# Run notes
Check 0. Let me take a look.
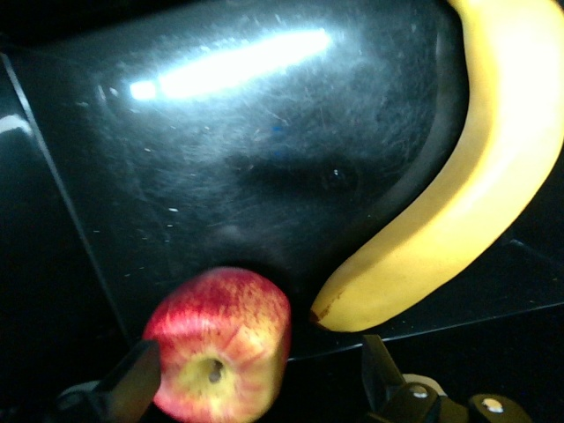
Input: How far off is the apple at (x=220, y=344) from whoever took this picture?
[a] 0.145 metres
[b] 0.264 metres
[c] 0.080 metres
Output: a
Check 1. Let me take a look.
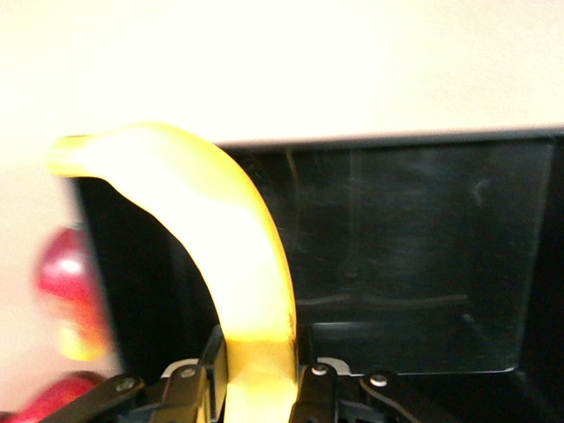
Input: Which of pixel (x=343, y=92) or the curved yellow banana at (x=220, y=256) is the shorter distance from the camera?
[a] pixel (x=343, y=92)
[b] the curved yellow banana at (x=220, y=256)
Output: b
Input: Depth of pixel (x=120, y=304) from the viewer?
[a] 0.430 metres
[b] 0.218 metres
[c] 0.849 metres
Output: b
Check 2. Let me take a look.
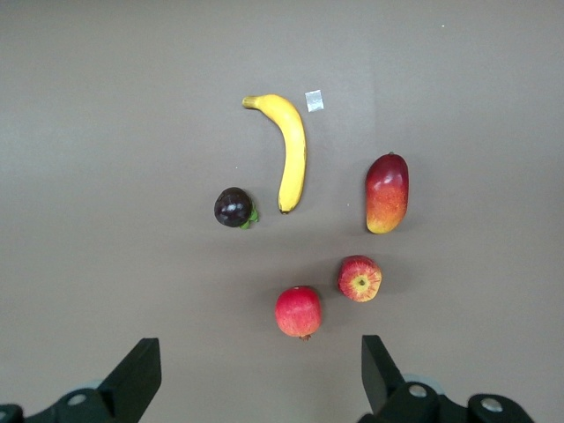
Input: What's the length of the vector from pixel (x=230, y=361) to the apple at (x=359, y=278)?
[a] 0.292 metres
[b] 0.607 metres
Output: a
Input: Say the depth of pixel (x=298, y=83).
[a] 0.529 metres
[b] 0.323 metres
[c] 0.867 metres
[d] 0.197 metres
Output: a
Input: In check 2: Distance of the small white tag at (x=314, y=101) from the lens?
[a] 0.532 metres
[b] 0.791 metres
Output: a
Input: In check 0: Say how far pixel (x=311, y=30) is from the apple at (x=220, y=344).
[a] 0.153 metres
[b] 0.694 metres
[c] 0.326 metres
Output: a
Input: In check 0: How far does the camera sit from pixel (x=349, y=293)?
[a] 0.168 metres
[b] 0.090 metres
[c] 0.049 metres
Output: a
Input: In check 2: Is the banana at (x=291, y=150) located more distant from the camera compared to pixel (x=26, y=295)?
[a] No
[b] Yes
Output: a
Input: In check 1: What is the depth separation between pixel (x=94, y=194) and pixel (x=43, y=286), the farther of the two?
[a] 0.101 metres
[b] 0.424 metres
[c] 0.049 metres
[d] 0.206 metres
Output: c
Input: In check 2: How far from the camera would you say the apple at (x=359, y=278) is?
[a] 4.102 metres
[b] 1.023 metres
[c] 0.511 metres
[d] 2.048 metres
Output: c
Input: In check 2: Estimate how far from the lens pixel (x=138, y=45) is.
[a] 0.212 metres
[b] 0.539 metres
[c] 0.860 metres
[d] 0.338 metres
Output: b
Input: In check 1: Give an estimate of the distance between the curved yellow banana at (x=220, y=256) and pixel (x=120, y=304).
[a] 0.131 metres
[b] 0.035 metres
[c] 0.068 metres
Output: a
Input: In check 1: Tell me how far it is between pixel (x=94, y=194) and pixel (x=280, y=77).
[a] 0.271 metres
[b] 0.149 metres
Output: b
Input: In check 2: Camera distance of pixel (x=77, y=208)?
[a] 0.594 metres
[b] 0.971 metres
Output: a
